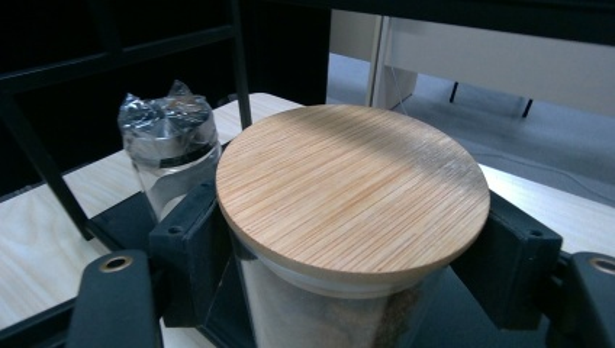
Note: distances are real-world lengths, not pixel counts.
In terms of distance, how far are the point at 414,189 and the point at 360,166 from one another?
0.01 metres

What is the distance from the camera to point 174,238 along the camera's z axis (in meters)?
0.07

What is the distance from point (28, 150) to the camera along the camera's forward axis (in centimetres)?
21.2

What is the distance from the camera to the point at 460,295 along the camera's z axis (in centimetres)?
21.8

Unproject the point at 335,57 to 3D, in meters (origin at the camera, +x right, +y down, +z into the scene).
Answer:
(0.248, -1.003, 2.700)

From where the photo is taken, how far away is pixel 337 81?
7.439 feet

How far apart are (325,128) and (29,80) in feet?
0.71

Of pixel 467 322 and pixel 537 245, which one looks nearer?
pixel 537 245

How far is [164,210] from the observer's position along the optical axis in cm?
21.2

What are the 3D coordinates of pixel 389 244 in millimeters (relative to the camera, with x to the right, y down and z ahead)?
(16, 13, 60)

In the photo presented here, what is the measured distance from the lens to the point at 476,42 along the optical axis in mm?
1300

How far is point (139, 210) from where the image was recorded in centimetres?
28.0

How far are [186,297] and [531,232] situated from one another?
0.252 feet

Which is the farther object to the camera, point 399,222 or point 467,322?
point 467,322

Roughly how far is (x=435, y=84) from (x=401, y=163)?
2435 mm

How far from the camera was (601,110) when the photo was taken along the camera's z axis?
116.0cm

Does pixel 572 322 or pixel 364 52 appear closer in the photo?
pixel 572 322

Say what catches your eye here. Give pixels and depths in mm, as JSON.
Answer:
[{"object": "wooden lid", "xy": [351, 196], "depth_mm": 70}]
